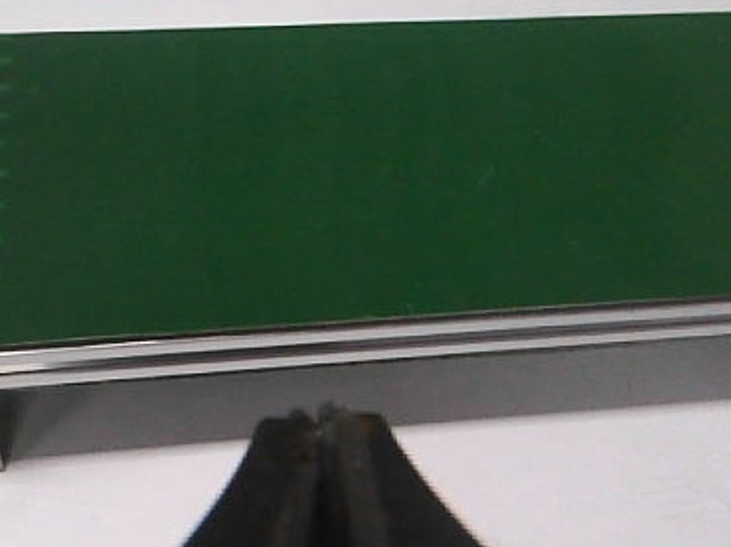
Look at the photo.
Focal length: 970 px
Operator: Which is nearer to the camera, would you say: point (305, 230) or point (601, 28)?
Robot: It's point (305, 230).
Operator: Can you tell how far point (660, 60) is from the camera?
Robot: Looks like 40.9 centimeters.
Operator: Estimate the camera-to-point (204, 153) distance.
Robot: Estimated at 34.8 centimeters.
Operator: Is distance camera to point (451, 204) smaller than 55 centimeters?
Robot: Yes
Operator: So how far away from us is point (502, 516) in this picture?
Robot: Depth: 35.0 centimeters.
